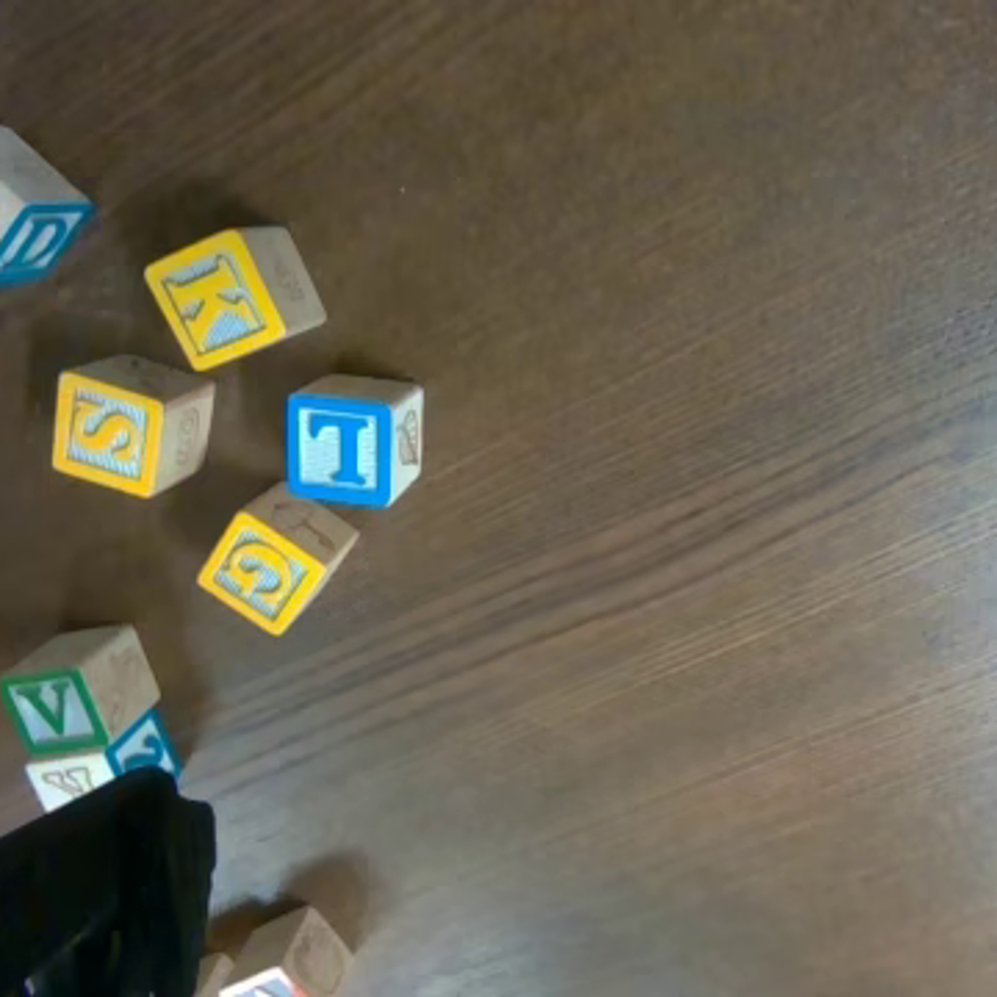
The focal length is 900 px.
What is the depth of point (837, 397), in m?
0.271
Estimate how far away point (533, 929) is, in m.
0.345
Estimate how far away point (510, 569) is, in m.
0.296
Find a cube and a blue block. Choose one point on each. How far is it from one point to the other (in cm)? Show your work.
Cube: at (131, 405), depth ≈ 25.3 cm
Blue block: at (342, 430), depth ≈ 25.2 cm
Difference across the image ≈ 6.1 cm
Depth difference = 25.3 − 25.2 = 0.1 cm
Total distance = √(difference across the image² + depth difference²) = √(6.1² + 0.1²) = 6.1 cm
